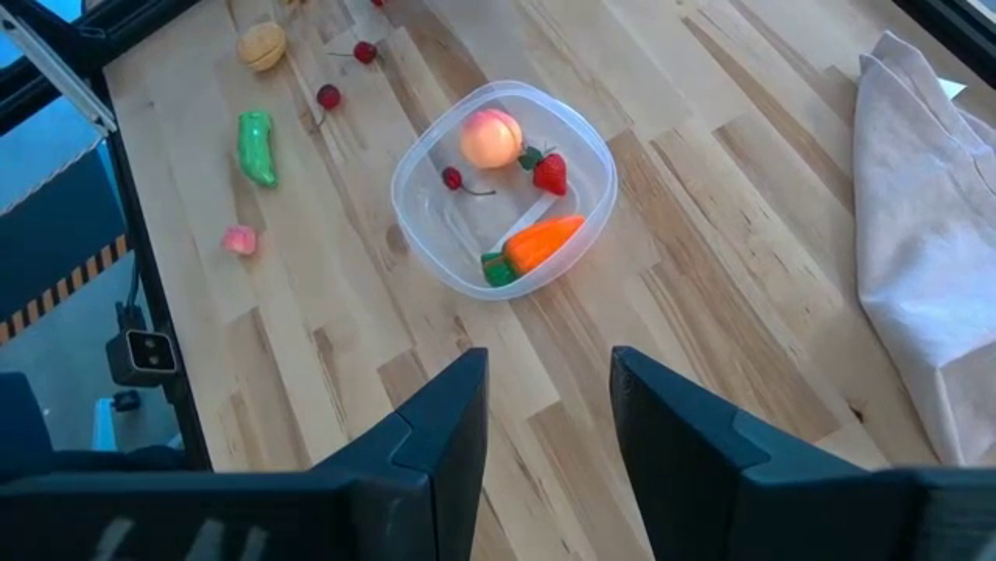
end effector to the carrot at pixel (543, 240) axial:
306 millimetres
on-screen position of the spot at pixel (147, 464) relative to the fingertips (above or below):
below
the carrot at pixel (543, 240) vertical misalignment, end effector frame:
down by 58 millimetres
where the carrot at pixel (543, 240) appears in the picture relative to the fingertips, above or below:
above
